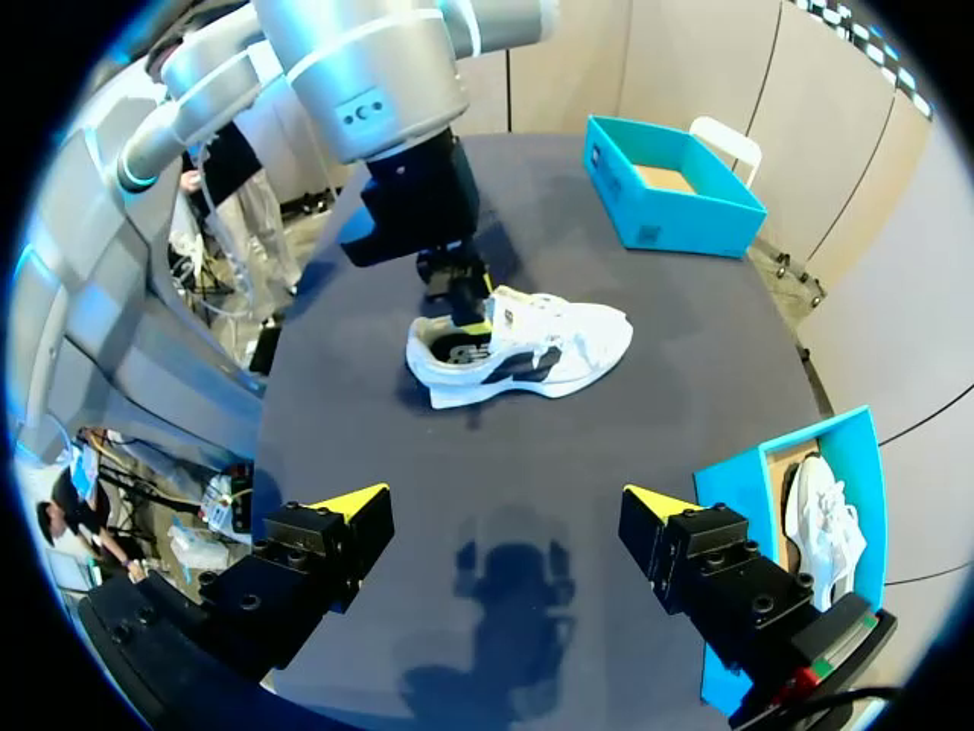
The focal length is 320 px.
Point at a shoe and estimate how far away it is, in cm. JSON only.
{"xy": [550, 346], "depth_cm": 36.6}
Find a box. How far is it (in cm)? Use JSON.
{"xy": [671, 197], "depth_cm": 42.0}
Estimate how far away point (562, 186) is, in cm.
63.4
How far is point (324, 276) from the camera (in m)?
0.534
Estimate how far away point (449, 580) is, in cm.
31.9
